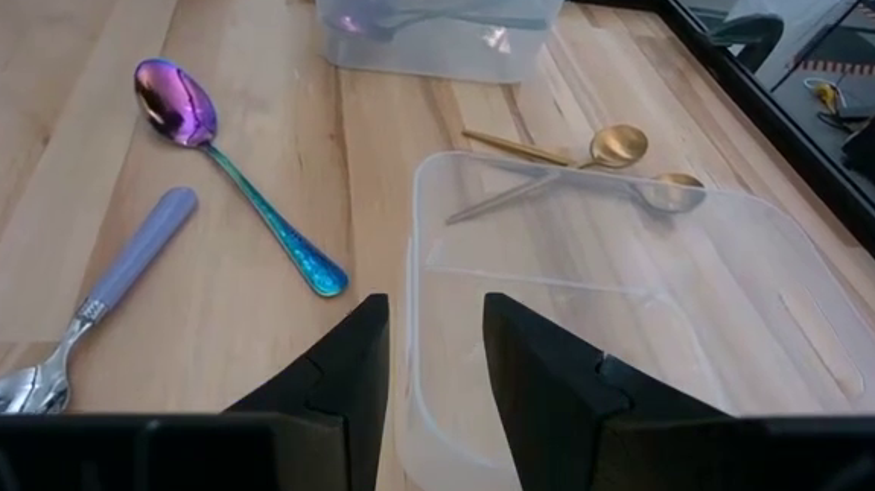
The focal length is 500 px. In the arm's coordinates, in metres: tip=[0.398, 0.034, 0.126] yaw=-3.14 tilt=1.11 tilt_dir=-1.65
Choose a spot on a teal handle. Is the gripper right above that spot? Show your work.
Teal handle: at (324, 275)
Going straight down, the gripper lands at: (368, 483)
Offset right in the picture: about -0.030 m
Offset up in the picture: about 0.099 m
Picture right, in the arm's axes = (cos(yaw), sin(yaw)) = (cos(-3.14), sin(-3.14)) = (-1.000, -0.002)
Picture up, in the arm's axes = (-sin(yaw), cos(yaw)) = (0.002, -1.000)
Move = offset right * picture right + offset up * picture up = -0.030 * (-1.000, -0.002) + 0.099 * (0.002, -1.000) = (0.030, -0.099) m
Target = tip + move = (0.398, 0.034) + (0.030, -0.099) = (0.428, -0.065) m
Length of the move = sqrt(0.030^2 + (-0.099)^2) = 0.103 m
Lined up (within 0.02 m)? 0.103 >= 0.02, so no
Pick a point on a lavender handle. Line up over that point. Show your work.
Lavender handle: at (175, 207)
Going straight down, the gripper lands at: (368, 483)
Offset right in the picture: about -0.117 m
Offset up in the picture: about 0.133 m
Picture right, in the arm's axes = (cos(yaw), sin(yaw)) = (cos(-3.14), sin(-3.14)) = (-1.000, -0.002)
Picture up, in the arm's axes = (-sin(yaw), cos(yaw)) = (0.002, -1.000)
Move = offset right * picture right + offset up * picture up = -0.117 * (-1.000, -0.002) + 0.133 * (0.002, -1.000) = (0.117, -0.133) m
Target = tip + move = (0.398, 0.034) + (0.117, -0.133) = (0.515, -0.099) m
Length of the move = sqrt(0.117^2 + (-0.133)^2) = 0.177 m
Lined up to begin with (within 0.02 m)? 0.177 >= 0.02, so no
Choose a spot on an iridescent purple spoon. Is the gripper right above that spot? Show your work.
Iridescent purple spoon: at (172, 96)
Going straight down, the gripper lands at: (368, 483)
Offset right in the picture: about -0.137 m
Offset up in the picture: about 0.206 m
Picture right, in the arm's axes = (cos(yaw), sin(yaw)) = (cos(-3.14), sin(-3.14)) = (-1.000, -0.002)
Picture up, in the arm's axes = (-sin(yaw), cos(yaw)) = (0.002, -1.000)
Move = offset right * picture right + offset up * picture up = -0.137 * (-1.000, -0.002) + 0.206 * (0.002, -1.000) = (0.137, -0.206) m
Target = tip + move = (0.398, 0.034) + (0.137, -0.206) = (0.535, -0.172) m
Length of the move = sqrt(0.137^2 + (-0.206)^2) = 0.247 m
Lined up (within 0.02 m)? 0.247 >= 0.02, so no
